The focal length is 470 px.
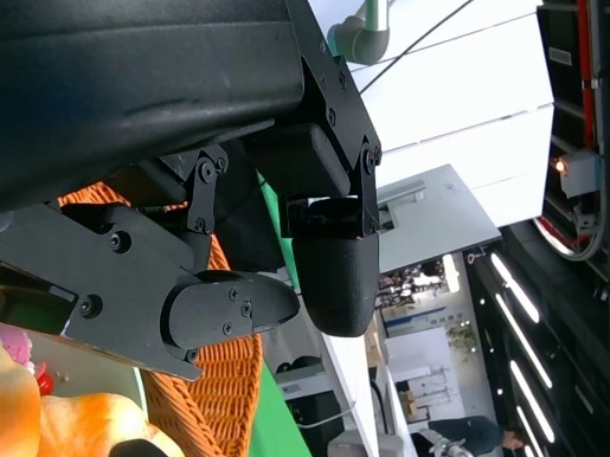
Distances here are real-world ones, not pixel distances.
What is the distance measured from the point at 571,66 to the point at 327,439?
11.505ft

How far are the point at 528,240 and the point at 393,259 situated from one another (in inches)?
157.64

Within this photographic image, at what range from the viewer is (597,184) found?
3763 mm

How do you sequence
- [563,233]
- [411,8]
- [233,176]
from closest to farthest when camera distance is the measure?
1. [233,176]
2. [411,8]
3. [563,233]

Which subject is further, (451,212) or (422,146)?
(422,146)

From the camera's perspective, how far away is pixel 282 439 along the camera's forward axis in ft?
2.306

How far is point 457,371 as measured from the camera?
191.60 inches

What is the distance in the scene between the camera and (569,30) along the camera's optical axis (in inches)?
136.25

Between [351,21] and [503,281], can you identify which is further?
[503,281]

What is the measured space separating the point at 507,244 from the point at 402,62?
3.661 meters

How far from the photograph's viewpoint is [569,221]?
4361 mm

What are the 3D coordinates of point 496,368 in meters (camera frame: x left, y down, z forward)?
(-2.050, 1.498, 4.859)

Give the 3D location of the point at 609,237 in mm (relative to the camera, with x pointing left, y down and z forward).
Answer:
(-2545, 74, 3770)

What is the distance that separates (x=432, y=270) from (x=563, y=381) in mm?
1913

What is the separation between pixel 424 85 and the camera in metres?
1.863

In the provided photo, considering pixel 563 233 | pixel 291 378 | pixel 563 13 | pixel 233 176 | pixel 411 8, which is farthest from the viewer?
pixel 563 233

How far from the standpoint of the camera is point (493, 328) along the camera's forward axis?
4.776 metres

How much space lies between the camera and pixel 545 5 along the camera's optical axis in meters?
3.501

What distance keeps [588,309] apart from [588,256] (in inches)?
24.20

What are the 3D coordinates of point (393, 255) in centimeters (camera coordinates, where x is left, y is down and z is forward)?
(-25.7, 7.7, 133.2)

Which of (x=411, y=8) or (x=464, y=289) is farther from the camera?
(x=464, y=289)

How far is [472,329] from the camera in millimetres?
4775

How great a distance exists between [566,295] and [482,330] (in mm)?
894
